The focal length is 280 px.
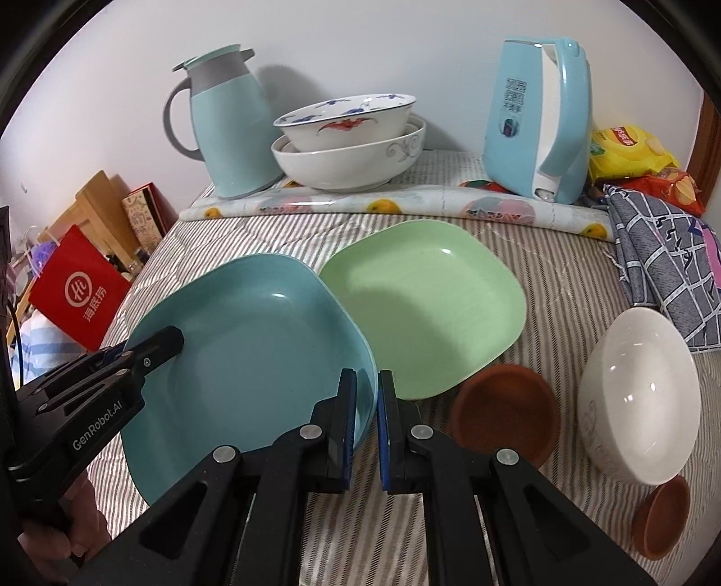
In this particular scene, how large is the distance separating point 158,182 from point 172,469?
2.405ft

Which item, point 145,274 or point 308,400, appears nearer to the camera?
point 308,400

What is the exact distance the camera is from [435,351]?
0.197m

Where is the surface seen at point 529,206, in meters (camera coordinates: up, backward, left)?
(0.104, -0.238, -0.169)

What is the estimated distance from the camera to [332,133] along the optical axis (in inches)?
9.52

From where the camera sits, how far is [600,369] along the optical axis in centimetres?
11.0

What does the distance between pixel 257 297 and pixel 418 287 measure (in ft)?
0.434

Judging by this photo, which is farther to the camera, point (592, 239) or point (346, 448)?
point (592, 239)

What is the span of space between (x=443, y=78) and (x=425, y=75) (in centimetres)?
2.7

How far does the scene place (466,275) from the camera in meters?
0.226

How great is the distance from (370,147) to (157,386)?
10.54 inches

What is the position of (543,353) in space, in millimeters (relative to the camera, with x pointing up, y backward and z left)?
(-36, -181, -137)

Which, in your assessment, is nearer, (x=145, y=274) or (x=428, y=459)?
(x=428, y=459)

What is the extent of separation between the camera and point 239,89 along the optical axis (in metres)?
0.257

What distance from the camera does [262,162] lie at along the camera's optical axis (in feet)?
1.135

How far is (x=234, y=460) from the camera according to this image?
0.061m

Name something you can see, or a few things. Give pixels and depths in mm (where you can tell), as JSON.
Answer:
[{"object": "white bowl", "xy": [640, 397]}, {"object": "teal thermos jug", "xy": [225, 122], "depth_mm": 277}, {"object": "green square plate", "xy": [428, 307], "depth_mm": 220}, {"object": "teal square plate", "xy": [253, 343], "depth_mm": 151}, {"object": "light blue kettle", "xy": [536, 122], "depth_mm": 199}, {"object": "checked cloth", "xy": [667, 262]}]

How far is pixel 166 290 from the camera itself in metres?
0.286
